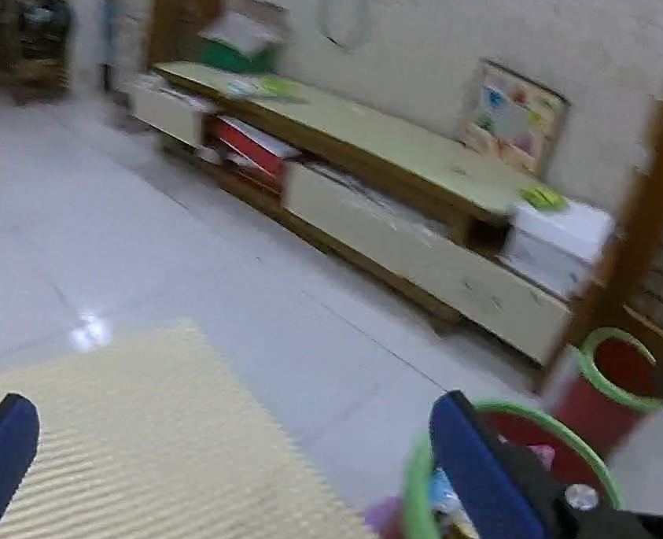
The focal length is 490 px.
**I want the one farther from the camera, pixel (9, 215) or pixel (84, 149).**
Pixel (84, 149)

**Which has the larger depth value, pixel (287, 48) or pixel (227, 92)?**
Pixel (287, 48)

**what depth is pixel (163, 98) at
I need it in m.**
1.71 m

**Find the distance between pixel (145, 223) and the camera. I need it in m.**
1.54 m

**Please verify whether the lens is less than 1 m from pixel (300, 220). Reply YES or NO.**
NO

**What's the length of the vector from pixel (227, 92) to pixel (84, 149)? I need it in m.**
0.90 m

